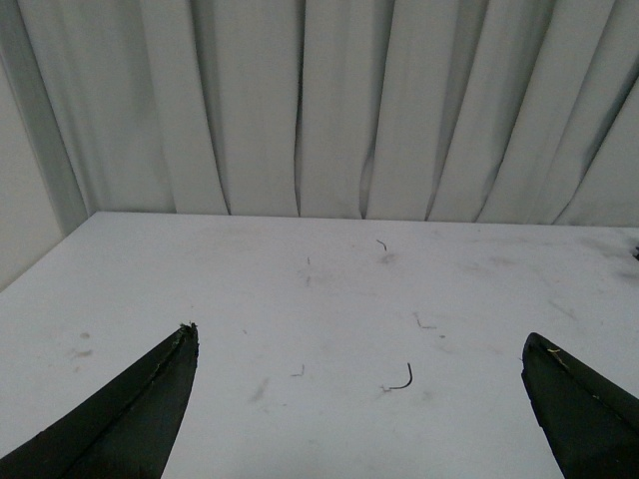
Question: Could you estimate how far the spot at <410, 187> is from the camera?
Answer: Depth: 65.9 cm.

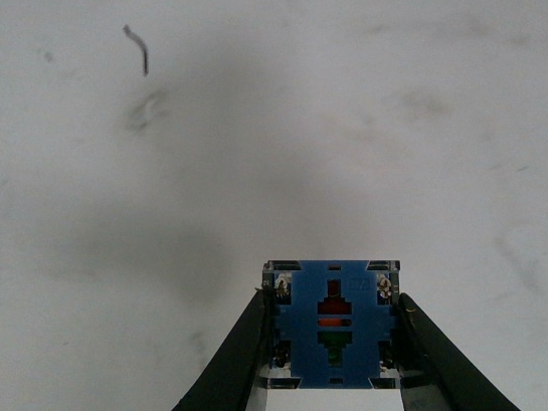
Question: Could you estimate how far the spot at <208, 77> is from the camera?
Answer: Depth: 23.9 cm.

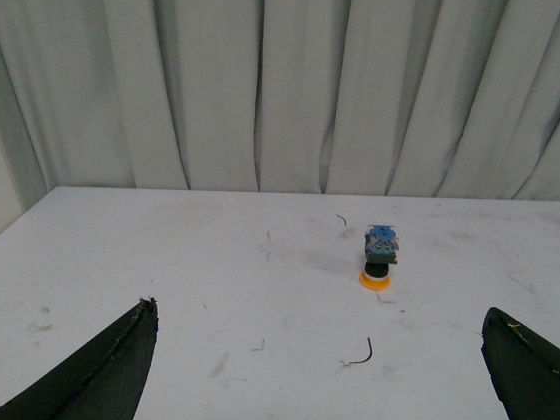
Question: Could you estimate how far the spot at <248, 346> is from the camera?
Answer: Depth: 40.9 cm.

